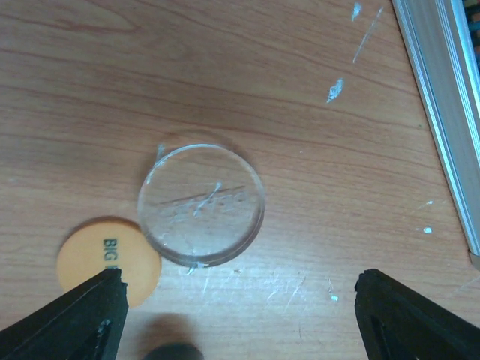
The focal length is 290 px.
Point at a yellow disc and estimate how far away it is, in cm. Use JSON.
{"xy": [106, 244], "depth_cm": 14.1}
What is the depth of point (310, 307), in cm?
17.8
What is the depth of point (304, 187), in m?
0.159
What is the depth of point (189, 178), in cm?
14.4
